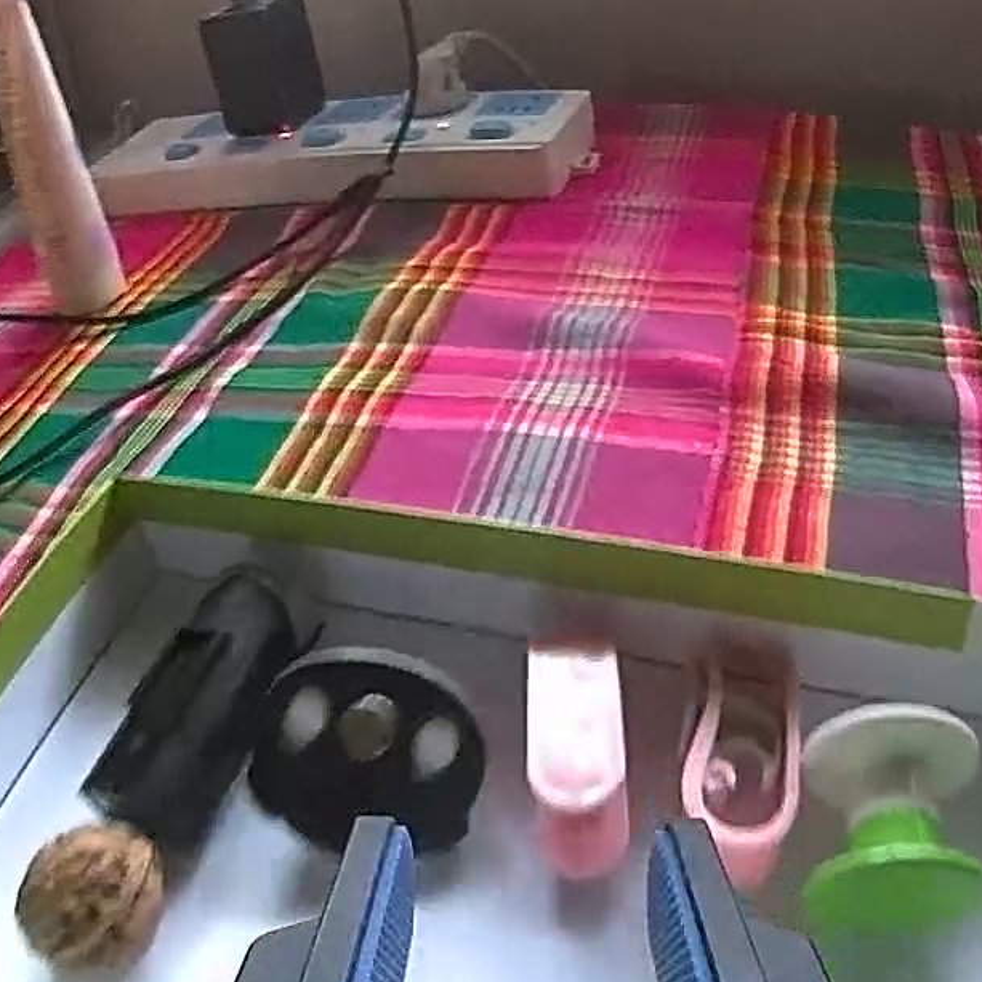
If a torch held at the camera lights two identical objects, which ends up lit more weakly, the power strip or the pink clip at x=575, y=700? The power strip.
Suppose the photo fades out column by column, beginning on the right. Is the bright plaid cloth at x=843, y=303 gone before the middle of the picture? Yes.
If a printed copy of the photo were rotated by 180 degrees twice, where would the bright plaid cloth at x=843, y=303 be, left or right? Right.
